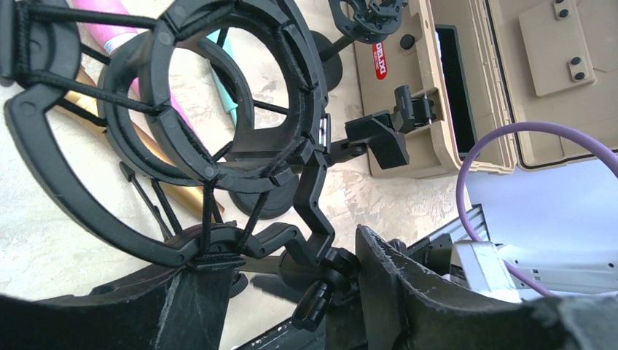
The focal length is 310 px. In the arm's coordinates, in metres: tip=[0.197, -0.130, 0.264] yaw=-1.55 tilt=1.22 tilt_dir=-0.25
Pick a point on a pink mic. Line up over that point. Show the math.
Pink mic: at (110, 36)
Where the gripper would land: (164, 251)
Error right in the picture ~ -0.092 m
Error up in the picture ~ 0.208 m
Picture right, in the arm's axes = (cos(yaw), sin(yaw)) = (cos(-1.55), sin(-1.55)) = (0.021, -1.000)
Picture up, in the arm's axes = (-sin(yaw), cos(yaw)) = (1.000, 0.021)
Move = error right * picture right + error up * picture up = -0.092 * (0.021, -1.000) + 0.208 * (1.000, 0.021) = (0.206, 0.096) m
Target = tip + move = (0.197, -0.130) + (0.206, 0.096) = (0.403, -0.034) m
Distance to move = sqrt(0.206**2 + 0.096**2) = 0.227 m
Already lined up (within 0.02 m)? 0.227 >= 0.02, so no
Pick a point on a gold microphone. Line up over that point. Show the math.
Gold microphone: at (187, 196)
Where the gripper would land: (164, 251)
Error right in the picture ~ 0.009 m
Error up in the picture ~ 0.059 m
Picture right, in the arm's axes = (cos(yaw), sin(yaw)) = (cos(-1.55), sin(-1.55)) = (0.021, -1.000)
Picture up, in the arm's axes = (-sin(yaw), cos(yaw)) = (1.000, 0.021)
Move = error right * picture right + error up * picture up = 0.009 * (0.021, -1.000) + 0.059 * (1.000, 0.021) = (0.059, -0.008) m
Target = tip + move = (0.197, -0.130) + (0.059, -0.008) = (0.256, -0.138) m
Distance to move = sqrt(0.059**2 + (-0.008)**2) = 0.060 m
Already lined up (within 0.02 m)? 0.060 >= 0.02, so no
